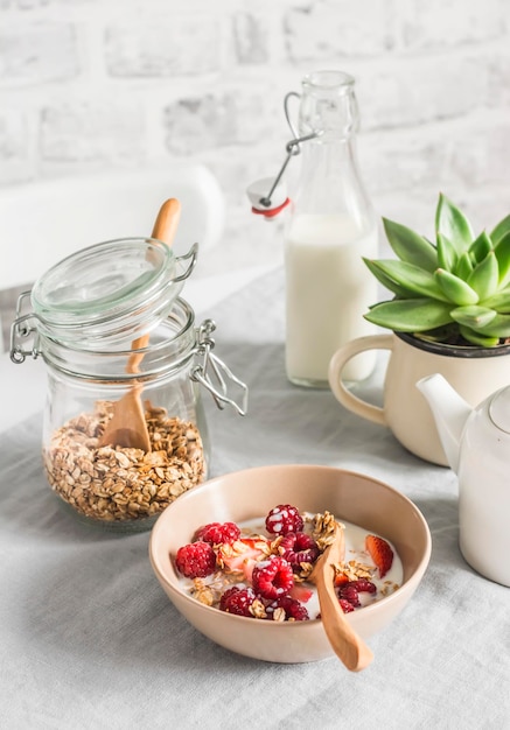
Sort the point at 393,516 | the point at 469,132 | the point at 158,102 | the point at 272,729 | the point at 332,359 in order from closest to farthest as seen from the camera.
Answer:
the point at 272,729, the point at 393,516, the point at 332,359, the point at 158,102, the point at 469,132

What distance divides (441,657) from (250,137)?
3.92 feet

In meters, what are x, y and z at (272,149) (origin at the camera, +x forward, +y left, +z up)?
(1.70, -0.03, 0.38)

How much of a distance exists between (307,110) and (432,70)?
3.15 ft

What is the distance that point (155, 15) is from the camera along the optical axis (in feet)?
4.94

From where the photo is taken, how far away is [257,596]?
2.10ft

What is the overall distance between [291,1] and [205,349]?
100 cm

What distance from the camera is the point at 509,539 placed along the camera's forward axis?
2.28 feet

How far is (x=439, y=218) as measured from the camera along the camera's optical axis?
2.87 feet

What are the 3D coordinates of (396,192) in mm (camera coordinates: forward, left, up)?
(1883, -273, 333)

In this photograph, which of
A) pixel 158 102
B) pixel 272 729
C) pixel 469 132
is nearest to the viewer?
pixel 272 729

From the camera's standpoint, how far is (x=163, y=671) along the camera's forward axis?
2.11 ft

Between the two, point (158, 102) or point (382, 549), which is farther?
point (158, 102)

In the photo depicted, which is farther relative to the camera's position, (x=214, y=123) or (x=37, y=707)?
(x=214, y=123)

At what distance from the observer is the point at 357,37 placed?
1.69 m

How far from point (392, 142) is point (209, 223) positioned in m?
0.75

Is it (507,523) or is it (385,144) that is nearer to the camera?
(507,523)

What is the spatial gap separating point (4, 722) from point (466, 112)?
5.09 feet

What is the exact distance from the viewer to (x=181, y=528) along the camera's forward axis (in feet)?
2.35

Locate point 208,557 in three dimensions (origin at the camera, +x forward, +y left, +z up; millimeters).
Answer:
(678, 32, -134)

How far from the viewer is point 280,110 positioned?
5.49 feet

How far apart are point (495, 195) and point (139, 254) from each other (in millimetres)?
1378

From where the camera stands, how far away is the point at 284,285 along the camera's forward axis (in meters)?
1.19
